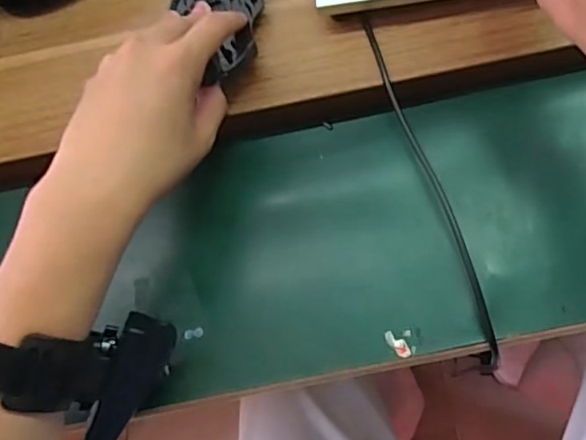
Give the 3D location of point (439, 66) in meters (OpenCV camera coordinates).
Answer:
(0.104, -0.108, 0.380)

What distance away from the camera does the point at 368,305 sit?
1.182 feet

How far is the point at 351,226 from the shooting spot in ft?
1.255

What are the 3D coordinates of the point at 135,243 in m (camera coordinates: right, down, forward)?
(-0.105, 0.015, 0.422)

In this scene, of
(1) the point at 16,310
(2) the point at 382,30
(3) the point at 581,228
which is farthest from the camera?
(2) the point at 382,30

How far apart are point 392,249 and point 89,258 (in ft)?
0.584

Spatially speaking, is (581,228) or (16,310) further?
(581,228)

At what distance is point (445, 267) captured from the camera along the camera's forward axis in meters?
0.357

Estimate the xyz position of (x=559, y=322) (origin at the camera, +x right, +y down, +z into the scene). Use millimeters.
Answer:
(165, 63, 330)

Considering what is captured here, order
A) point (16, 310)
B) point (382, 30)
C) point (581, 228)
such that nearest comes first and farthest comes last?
1. point (16, 310)
2. point (581, 228)
3. point (382, 30)

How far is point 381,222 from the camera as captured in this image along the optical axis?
0.379 meters

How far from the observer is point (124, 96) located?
336 millimetres

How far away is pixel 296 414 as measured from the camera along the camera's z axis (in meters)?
0.496

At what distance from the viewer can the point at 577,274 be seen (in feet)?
1.099

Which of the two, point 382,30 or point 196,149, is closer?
point 196,149

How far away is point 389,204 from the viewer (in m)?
0.382

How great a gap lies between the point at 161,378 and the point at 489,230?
0.731ft

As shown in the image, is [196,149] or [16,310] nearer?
[16,310]

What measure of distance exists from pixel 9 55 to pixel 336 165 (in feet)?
0.895

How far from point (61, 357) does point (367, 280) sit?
6.83 inches

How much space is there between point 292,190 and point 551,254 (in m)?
0.180

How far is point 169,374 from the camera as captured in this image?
1.230ft

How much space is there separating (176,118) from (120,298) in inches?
5.17
